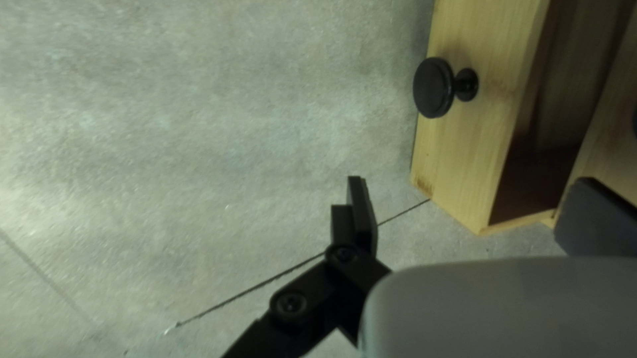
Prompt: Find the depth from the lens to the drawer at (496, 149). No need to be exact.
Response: about 7 inches

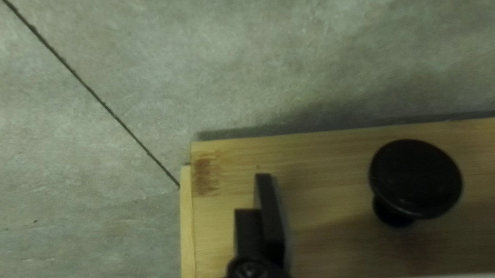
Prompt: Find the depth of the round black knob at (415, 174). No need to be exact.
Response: about 6 inches

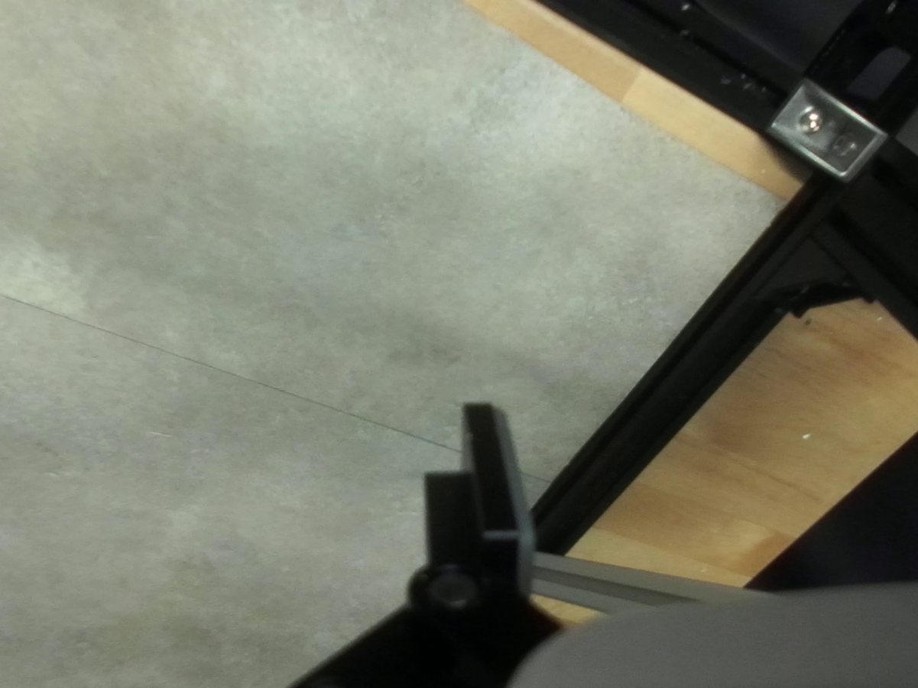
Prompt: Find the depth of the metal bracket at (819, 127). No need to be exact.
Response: about 12 inches

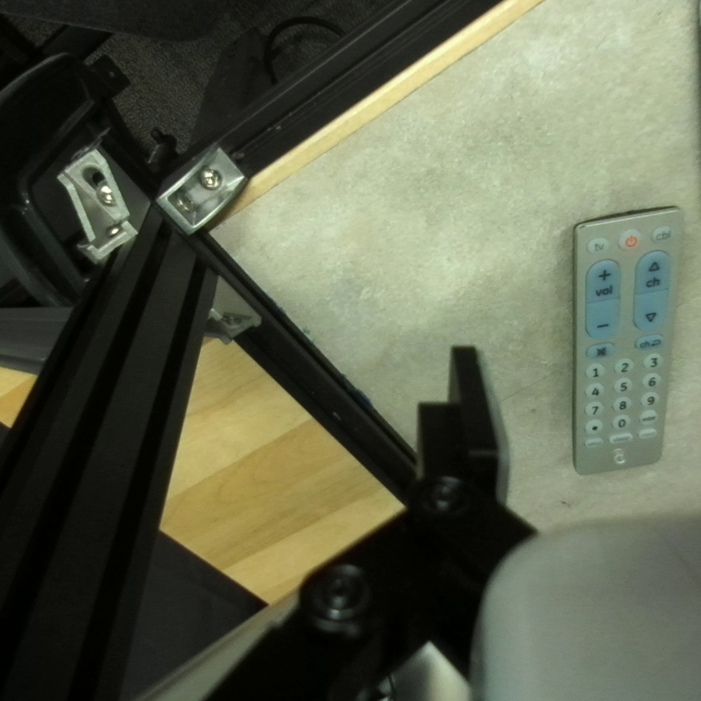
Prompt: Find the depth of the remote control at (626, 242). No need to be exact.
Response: about 12 inches

